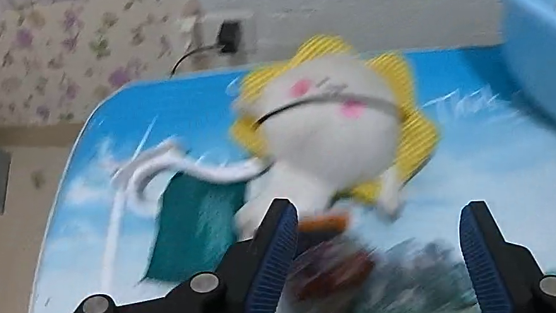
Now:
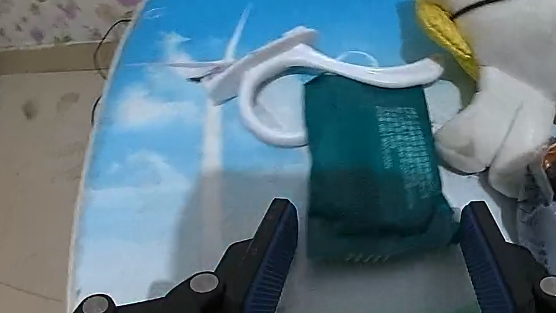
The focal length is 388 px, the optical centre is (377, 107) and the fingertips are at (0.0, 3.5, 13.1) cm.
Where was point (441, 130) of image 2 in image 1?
[238, 213]
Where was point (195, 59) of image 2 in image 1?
[118, 157]
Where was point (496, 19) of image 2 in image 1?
[272, 129]
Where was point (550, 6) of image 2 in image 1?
[305, 115]
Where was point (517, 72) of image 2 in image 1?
[296, 167]
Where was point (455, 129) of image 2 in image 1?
[245, 212]
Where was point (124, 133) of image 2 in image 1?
[70, 209]
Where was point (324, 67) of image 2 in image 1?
[181, 167]
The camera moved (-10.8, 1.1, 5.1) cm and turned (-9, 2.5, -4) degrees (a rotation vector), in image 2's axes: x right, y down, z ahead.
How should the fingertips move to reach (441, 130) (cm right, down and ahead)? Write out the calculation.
In image 1: (238, 213)
Lens distortion: large, but it mostly cancels out here
Without the rotation = (238, 213) rotated by (9, -2.5, 4) degrees = (218, 141)
Disparity in x = 218 − 441 = -223 px
Pixels from centre = 218 − 377 = -159 px
Depth = (focal length × move right − pixels from centre × move ahead) ÷ disparity = (388 × (-10.8) − (-159) × 5.1) ÷ (-223) = (-4190.4 − (-810.9)) ÷ (-223) = -3379.5 ÷ (-223) = 15.2 cm
Right of the camera = (x − centre x) × depth ÷ focal length = (441 − 377) × 15.2 ÷ 388 = 2.5 cm
Down from the camera = (y − centre y) × depth ÷ focal length = (130 − 107) × 15.2 ÷ 388 = 0.9 cm
From the fingertips = (right, down, depth) − fingertips = (2.5, 0.9, 15.2) − (0.0, 3.5, 13.1) = (2.5, -2.6, 2.1) cm
Would closing now pinch that exact spot? no
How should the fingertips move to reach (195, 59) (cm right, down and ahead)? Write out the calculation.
In image 1: (118, 157)
Lens distortion: too large to triangulate
Depth by eye ≈ 17.1 cm
Right of the camera ≈ -8.7 cm
Down from the camera ≈ -2.3 cm
From the fingertips = (right, down, depth) − fingertips = (-8.7, -2.3, 17.1) − (0.0, 3.5, 13.1) = (-8.7, -5.8, 4.0) cm
Would closing now pinch that exact spot? no
